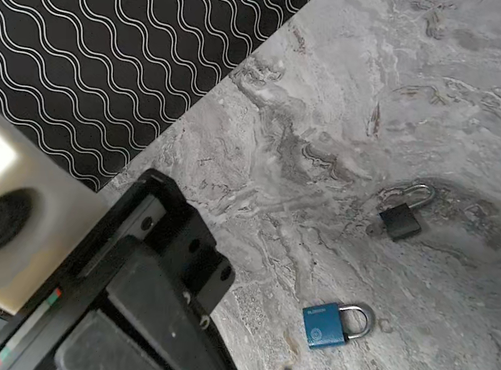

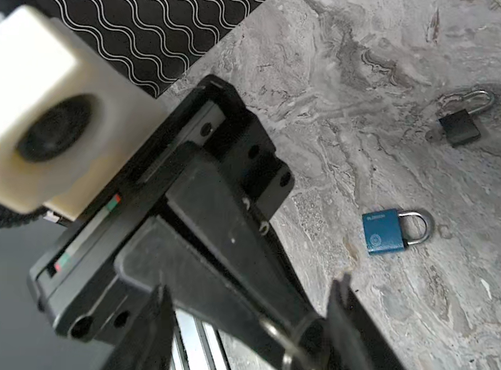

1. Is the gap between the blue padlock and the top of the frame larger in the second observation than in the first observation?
no
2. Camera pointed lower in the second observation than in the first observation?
yes
